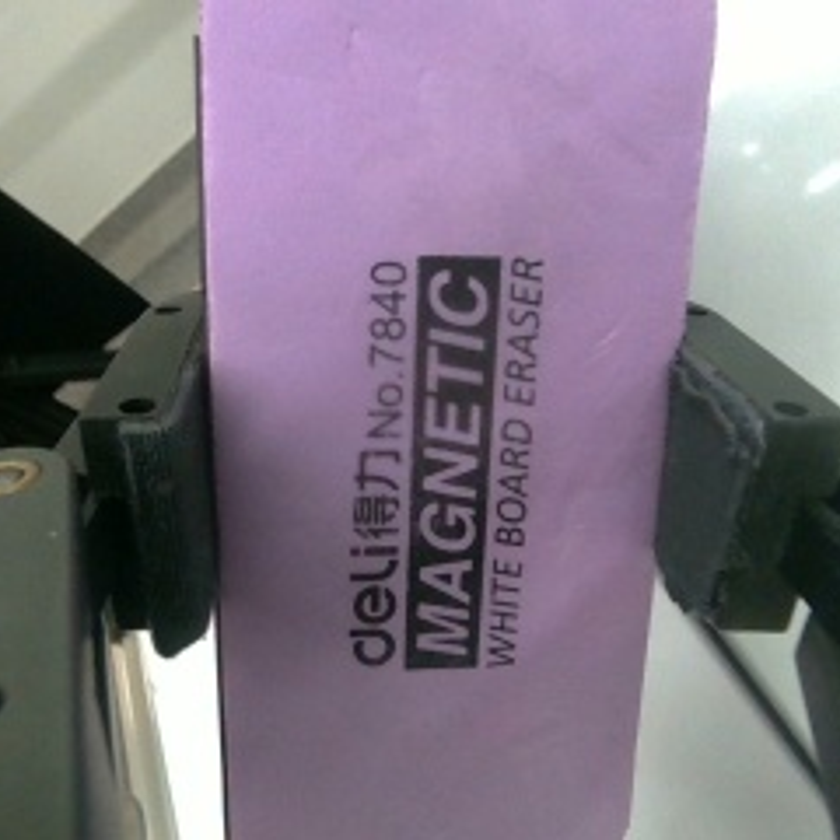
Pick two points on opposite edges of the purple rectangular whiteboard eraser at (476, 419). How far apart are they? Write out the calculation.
True size ~ 5.6 cm
Opposite edges: (215, 419), (663, 419)
Size in the image = 663 - 215 = 448 px
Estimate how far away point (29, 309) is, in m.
1.287
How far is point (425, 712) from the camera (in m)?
0.102
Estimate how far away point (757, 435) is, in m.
0.078
